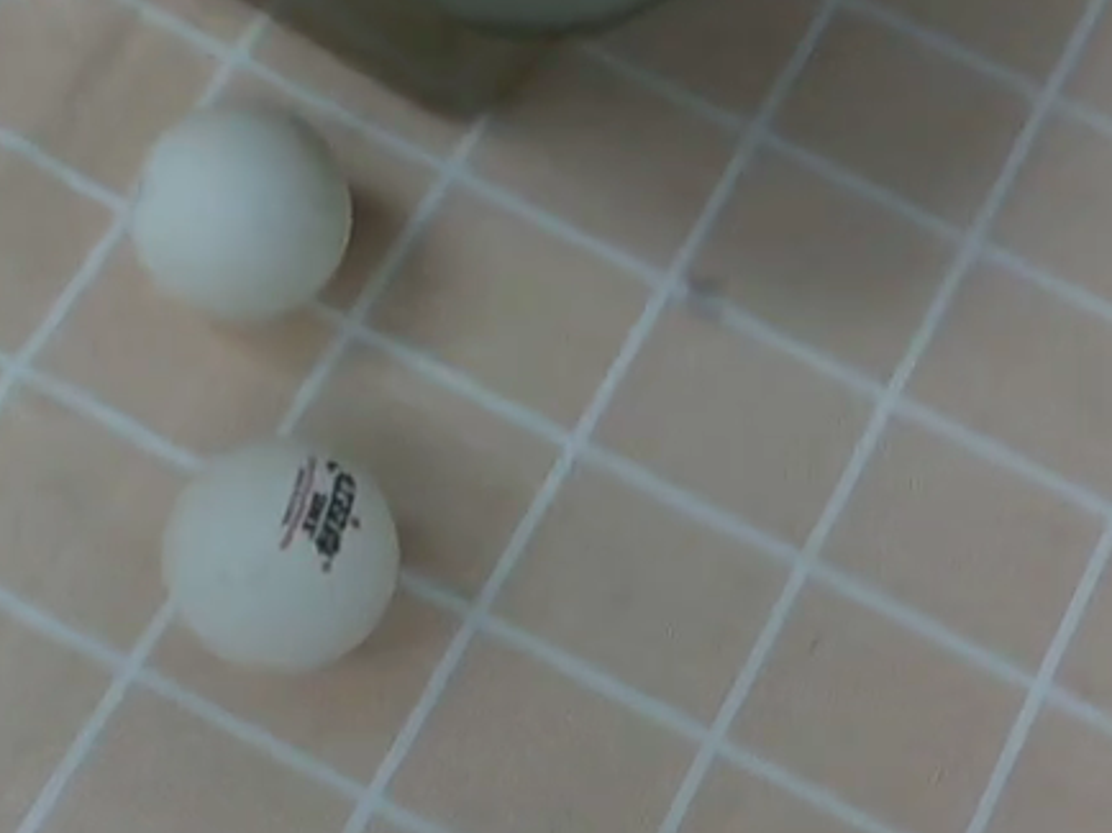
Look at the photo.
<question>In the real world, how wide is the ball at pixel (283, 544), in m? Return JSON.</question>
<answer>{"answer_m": 0.040}</answer>
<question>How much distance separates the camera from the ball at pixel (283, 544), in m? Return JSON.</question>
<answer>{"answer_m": 0.389}</answer>
